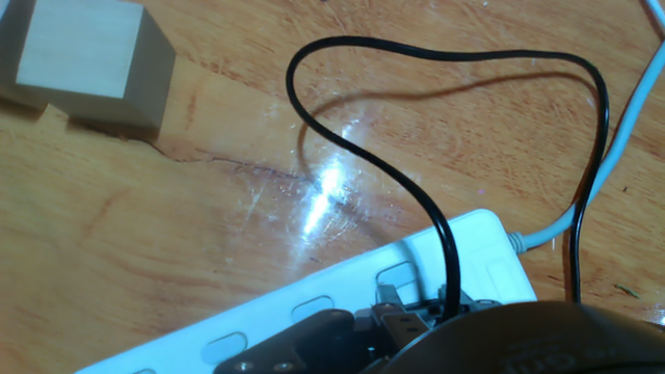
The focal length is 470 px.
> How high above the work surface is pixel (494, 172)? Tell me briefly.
It's 0mm up.
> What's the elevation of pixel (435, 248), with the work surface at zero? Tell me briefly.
It's 54mm up.
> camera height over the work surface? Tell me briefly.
It's 257mm up.
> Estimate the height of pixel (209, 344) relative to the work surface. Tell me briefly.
It's 67mm up.
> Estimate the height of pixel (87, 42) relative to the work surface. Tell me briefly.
Its height is 50mm.
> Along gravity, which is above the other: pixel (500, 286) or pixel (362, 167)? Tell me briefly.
It's pixel (500, 286).
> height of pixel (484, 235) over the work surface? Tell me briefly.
Its height is 55mm.
